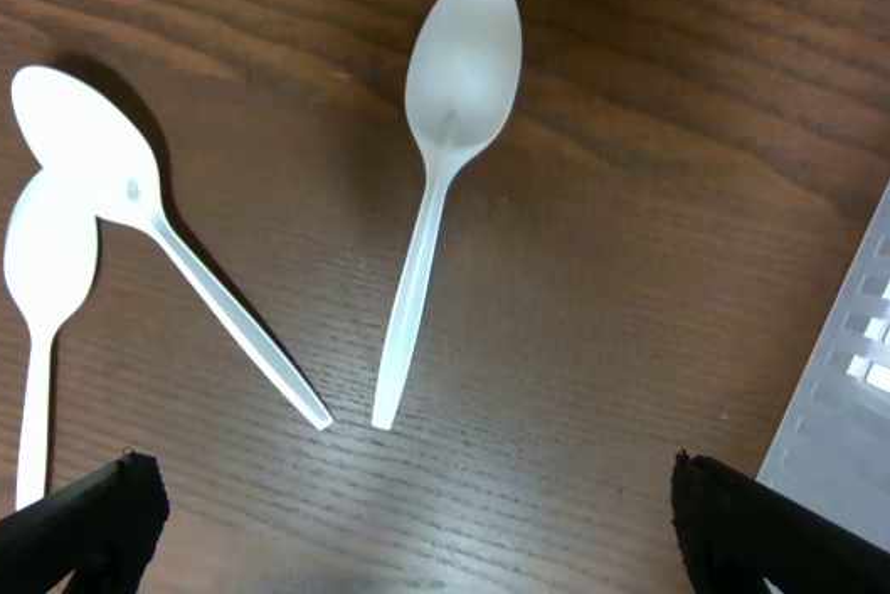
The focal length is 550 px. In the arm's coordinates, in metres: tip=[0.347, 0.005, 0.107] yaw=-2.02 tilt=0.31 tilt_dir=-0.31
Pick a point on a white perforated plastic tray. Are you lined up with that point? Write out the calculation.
White perforated plastic tray: at (853, 461)
Spot straight below the gripper: (423, 334)
Gap right in the picture ≈ 0.141 m
Gap up in the picture ≈ -0.031 m
Picture right, in the arm's axes = (cos(yaw), sin(yaw)) = (cos(-2.02), sin(-2.02)) = (-0.434, -0.901)
Picture up, in the arm's axes = (-sin(yaw), cos(yaw)) = (0.901, -0.434)
Move = gap right × picture right + gap up × picture up = 0.141 × (-0.434, -0.901) + (-0.031) × (0.901, -0.434) = (-0.089, -0.114) m
Goal = tip + move = (0.347, 0.005) + (-0.089, -0.114) = (0.258, -0.109) m
Length of the move = √((-0.089)² + (-0.114)²) = 0.145 m
Lined up (within 0.02 m)? 0.145 ≥ 0.02, so no
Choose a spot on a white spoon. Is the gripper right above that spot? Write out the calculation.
White spoon: at (49, 249)
Spot straight below the gripper: (423, 334)
Gap right in the picture ≈ -0.147 m
Gap up in the picture ≈ 0.031 m
Picture right, in the arm's axes = (cos(yaw), sin(yaw)) = (cos(-2.02), sin(-2.02)) = (-0.434, -0.901)
Picture up, in the arm's axes = (-sin(yaw), cos(yaw)) = (0.901, -0.434)
Move = gap right × picture right + gap up × picture up = -0.147 × (-0.434, -0.901) + 0.031 × (0.901, -0.434) = (0.092, 0.119) m
Goal = tip + move = (0.347, 0.005) + (0.092, 0.119) = (0.439, 0.124) m
Length of the move = √(0.092² + 0.119²) = 0.150 m
Lined up (within 0.02 m)? 0.150 ≥ 0.02, so no
